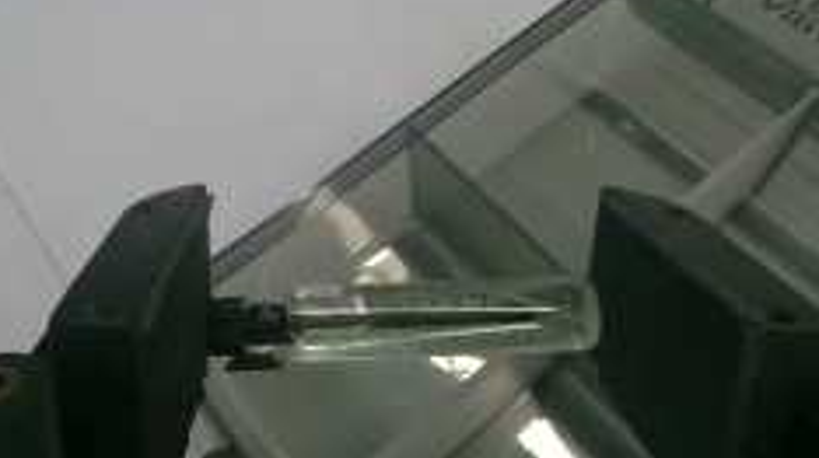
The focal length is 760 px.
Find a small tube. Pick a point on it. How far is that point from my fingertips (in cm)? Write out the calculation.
Where the fingertips would meet: at (391, 253), depth ≈ 11.2 cm
Small tube: at (488, 319), depth ≈ 8.4 cm
Ahead = object depth - fingertip depth = 8.4 - 11.2 = -2.8 cm
Right of the fingertips ≈ 0.8 cm
Down from the fingertips ≈ 0.6 cm
Distance = √(ahead² + right² + down²) = √((-2.8)² + 0.8² + 0.6²) = 3.0 cm
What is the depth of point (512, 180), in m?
0.192
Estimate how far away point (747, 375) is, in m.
0.067
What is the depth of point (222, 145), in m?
0.211
